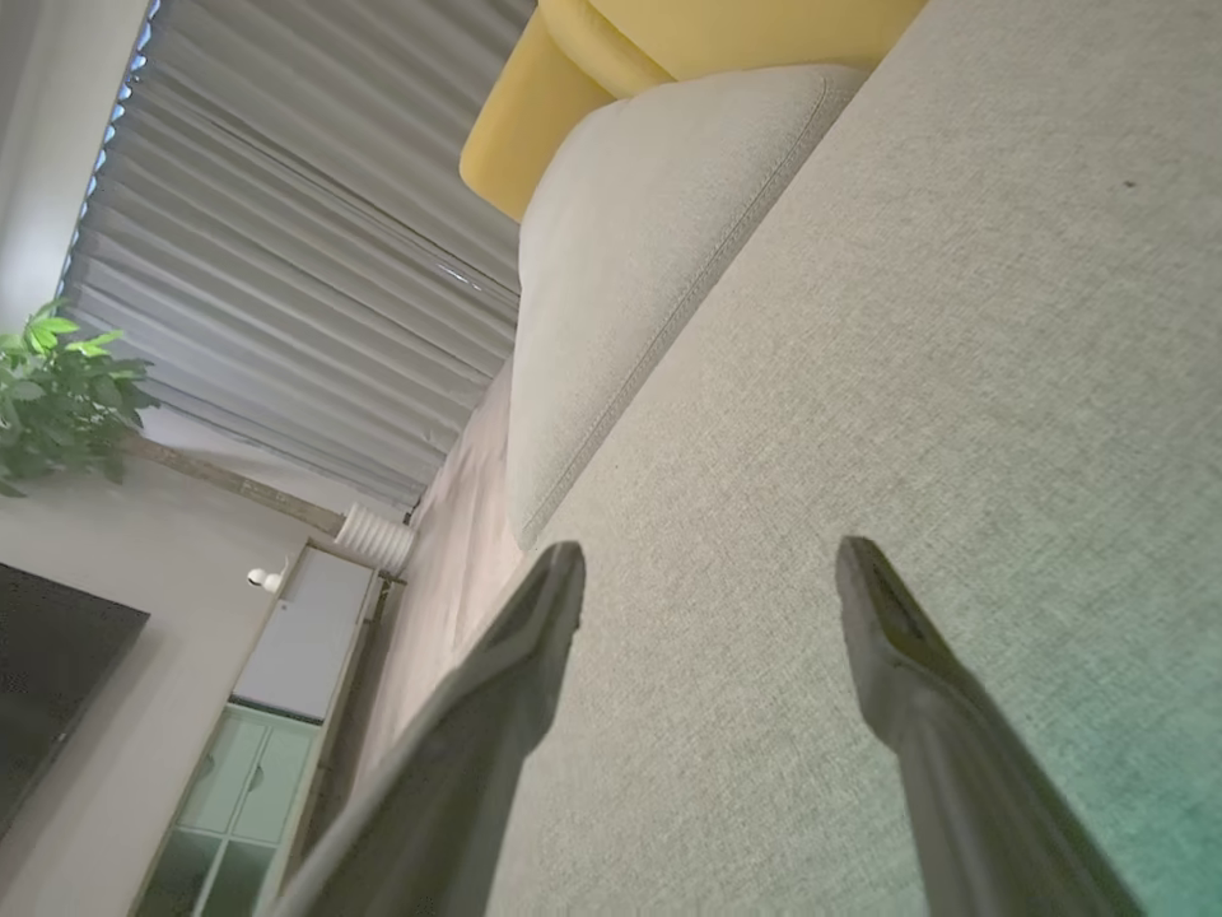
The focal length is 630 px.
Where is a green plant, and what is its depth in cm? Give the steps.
Pixel: (45, 387)
Edge pixels: (24, 326), (78, 473)
Apparent size = √((78 - 24)² + (473 - 326)²) = 157 px
Real size ≈ 64.8 cm
Distance = focal length × real size / apparent size = 630 × 64.8 / 157 = 260.0 cm
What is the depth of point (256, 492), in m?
3.054
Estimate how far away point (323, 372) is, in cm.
347.6
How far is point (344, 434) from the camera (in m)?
3.683
